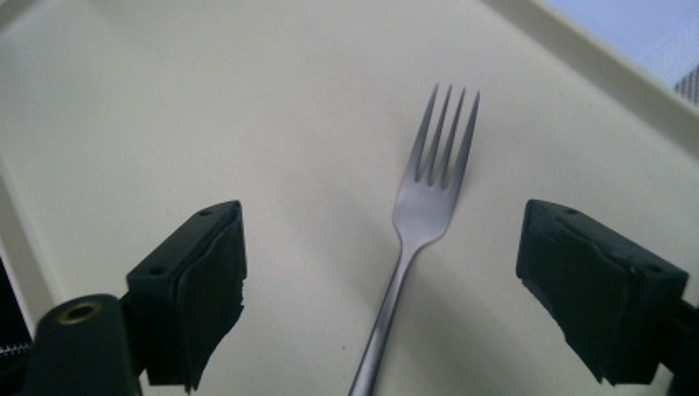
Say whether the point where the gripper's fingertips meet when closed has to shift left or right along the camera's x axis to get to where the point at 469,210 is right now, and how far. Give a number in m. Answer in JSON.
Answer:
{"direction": "right", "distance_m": 0.042}

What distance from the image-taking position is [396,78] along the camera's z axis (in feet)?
0.567

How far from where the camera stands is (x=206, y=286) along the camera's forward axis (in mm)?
73

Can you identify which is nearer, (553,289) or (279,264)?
(553,289)

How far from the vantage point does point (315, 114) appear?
6.95 inches

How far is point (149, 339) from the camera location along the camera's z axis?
0.212 feet

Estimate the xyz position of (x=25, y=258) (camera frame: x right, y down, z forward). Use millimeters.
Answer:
(-168, 31, 185)

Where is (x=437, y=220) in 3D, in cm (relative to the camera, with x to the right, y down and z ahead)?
(3.8, 0.9, 15.2)

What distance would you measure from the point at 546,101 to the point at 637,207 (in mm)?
55

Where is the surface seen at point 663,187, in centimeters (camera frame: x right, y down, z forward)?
(12.3, -0.5, 13.9)

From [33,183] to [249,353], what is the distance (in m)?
0.163

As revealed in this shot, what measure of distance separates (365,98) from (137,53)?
143 millimetres

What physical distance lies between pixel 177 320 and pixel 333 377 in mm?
98

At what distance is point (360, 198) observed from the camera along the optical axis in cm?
16.1

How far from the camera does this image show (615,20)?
0.159 m

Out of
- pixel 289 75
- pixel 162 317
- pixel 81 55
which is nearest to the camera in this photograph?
pixel 162 317

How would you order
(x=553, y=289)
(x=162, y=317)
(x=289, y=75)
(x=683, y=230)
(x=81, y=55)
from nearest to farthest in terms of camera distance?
(x=162, y=317)
(x=553, y=289)
(x=683, y=230)
(x=289, y=75)
(x=81, y=55)

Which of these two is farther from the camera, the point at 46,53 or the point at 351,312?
the point at 46,53

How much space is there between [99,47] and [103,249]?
0.128 meters

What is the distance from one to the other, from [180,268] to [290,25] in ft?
0.548

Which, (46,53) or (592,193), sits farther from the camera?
(46,53)

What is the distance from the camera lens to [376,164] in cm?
16.4

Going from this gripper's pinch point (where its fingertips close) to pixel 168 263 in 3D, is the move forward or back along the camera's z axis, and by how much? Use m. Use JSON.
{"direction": "back", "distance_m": 0.047}

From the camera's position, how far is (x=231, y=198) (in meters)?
0.174

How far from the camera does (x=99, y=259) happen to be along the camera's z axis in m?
0.180

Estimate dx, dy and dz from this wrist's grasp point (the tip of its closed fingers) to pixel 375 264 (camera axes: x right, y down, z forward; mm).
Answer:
(2, 20, 40)

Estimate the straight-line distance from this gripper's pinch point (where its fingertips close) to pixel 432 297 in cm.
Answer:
5.2
